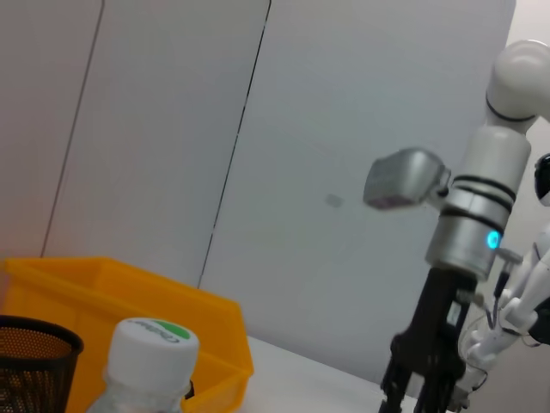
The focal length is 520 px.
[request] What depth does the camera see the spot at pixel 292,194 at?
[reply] Roughly 91.4 cm.
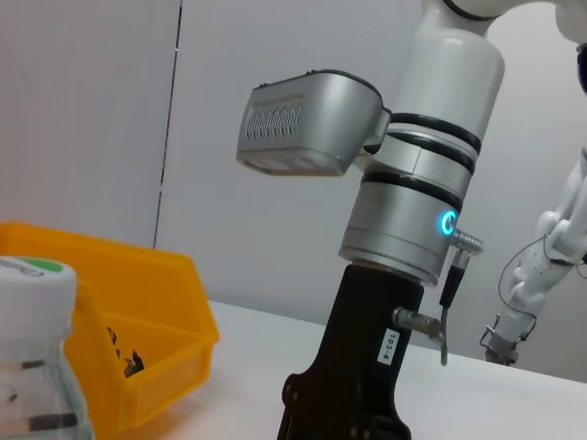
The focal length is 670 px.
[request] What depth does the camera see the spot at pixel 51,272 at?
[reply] Roughly 19.7 cm.
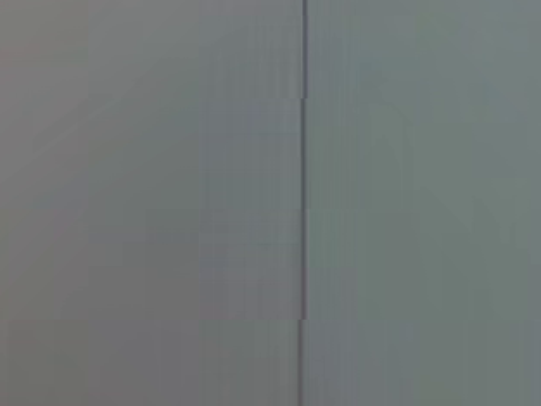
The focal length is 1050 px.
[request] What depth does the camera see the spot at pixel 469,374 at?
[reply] Roughly 69.7 cm.
